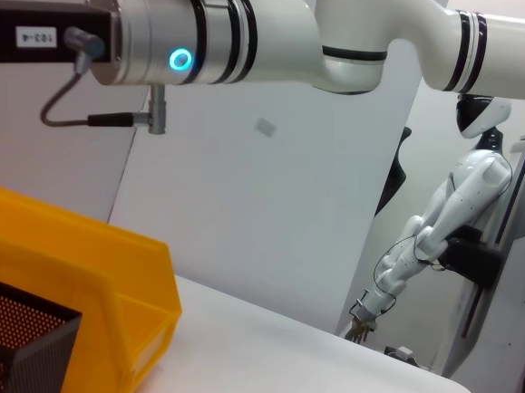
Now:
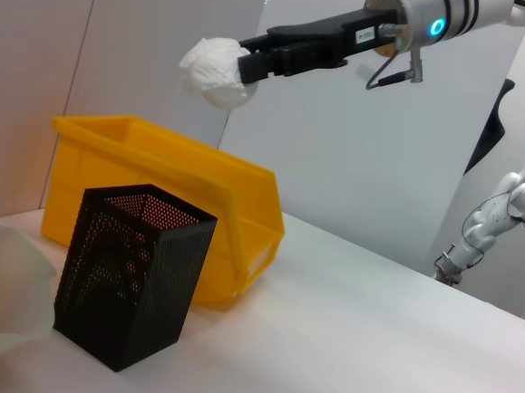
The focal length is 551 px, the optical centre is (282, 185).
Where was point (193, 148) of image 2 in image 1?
[70, 221]
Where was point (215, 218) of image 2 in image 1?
[80, 314]
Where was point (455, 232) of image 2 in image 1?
[368, 277]
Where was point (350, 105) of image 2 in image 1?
[252, 161]
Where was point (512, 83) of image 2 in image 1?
[410, 131]
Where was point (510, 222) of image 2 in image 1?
[418, 265]
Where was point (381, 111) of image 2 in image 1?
[284, 167]
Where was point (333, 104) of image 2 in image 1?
[234, 161]
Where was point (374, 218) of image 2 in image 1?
[283, 279]
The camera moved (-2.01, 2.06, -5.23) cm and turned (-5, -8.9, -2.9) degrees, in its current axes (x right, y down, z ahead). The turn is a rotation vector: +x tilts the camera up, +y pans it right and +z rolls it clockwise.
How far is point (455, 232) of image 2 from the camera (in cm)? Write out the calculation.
Match in image 1: (368, 277)
Lens distortion: small
Corrected for the turn = (368, 277) rotated by (5, 8.9, 2.9) degrees = (453, 237)
Shift in y = 237 - 232 = 5 px, too small to triangulate
Depth by eye ≈ 262.9 cm
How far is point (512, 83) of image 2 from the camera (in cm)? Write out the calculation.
Match in image 1: (410, 131)
Lens distortion: small
Corrected for the turn = (410, 131) rotated by (5, 8.9, 2.9) degrees = (511, 87)
Shift in y = 87 - 83 = 4 px, too small to triangulate
Depth by eye ≈ 235.1 cm
